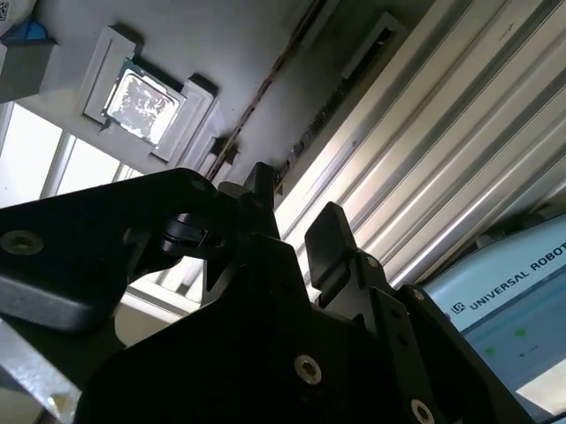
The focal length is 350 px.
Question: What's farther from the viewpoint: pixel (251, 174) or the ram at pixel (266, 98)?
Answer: The ram at pixel (266, 98)

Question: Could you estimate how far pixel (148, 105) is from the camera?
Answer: About 0.198 meters

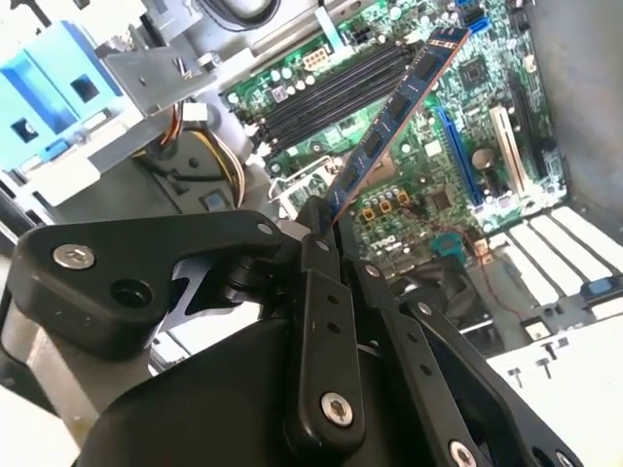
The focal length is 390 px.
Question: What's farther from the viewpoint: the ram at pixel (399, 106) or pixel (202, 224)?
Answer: The ram at pixel (399, 106)

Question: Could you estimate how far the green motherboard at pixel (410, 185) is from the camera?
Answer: About 0.368 meters

